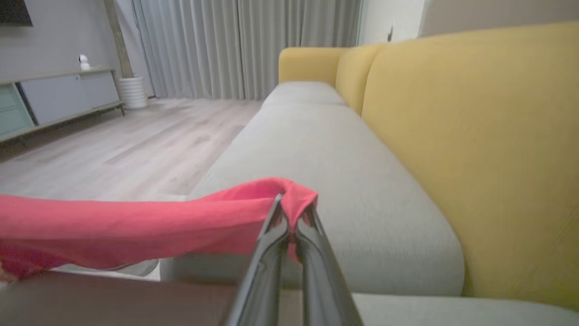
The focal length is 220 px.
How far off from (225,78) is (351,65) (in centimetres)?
231.8

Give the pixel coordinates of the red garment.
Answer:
(136,226)

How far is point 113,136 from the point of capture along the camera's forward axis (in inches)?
72.57

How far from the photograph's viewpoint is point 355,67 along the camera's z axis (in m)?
1.412

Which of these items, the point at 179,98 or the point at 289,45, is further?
the point at 179,98

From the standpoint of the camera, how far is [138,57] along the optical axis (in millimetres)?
3011

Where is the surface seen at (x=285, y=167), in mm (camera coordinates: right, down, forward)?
(-11, -31, 535)

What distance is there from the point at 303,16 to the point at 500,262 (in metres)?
3.374

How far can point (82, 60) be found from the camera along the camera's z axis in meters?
2.039

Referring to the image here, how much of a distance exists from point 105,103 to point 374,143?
106.12 inches

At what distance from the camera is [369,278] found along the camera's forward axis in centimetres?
35.4

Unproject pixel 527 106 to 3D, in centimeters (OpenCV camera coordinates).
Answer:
(34.8, -10.9, 30.8)

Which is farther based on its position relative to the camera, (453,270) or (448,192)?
(448,192)

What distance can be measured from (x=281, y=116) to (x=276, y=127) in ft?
0.619

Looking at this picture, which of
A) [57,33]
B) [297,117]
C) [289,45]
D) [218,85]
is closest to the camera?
[297,117]

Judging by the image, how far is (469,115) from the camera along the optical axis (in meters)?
0.424

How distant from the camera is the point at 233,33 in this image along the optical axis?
2.968 m

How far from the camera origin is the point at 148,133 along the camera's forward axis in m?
1.915
